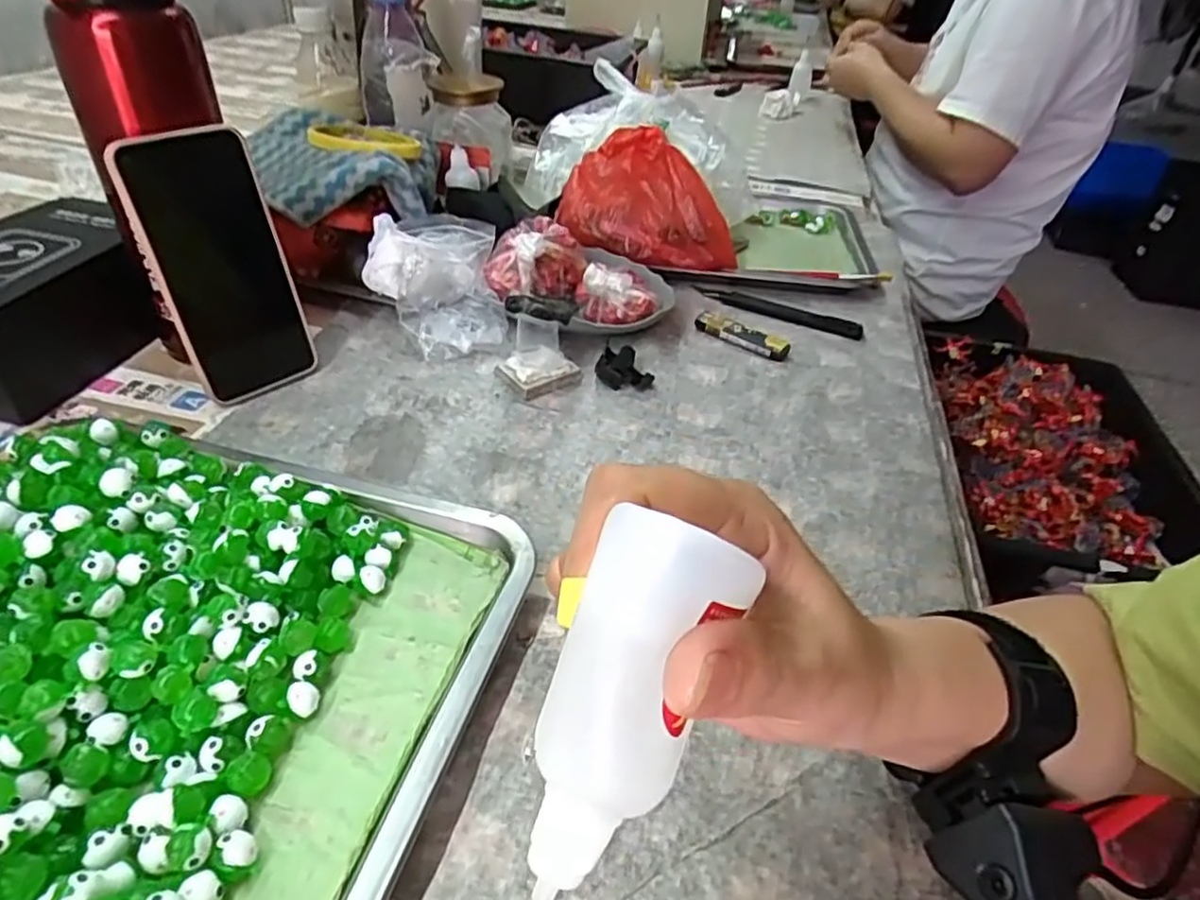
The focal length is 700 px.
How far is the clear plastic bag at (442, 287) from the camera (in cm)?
55.0
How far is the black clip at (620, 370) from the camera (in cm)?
52.2
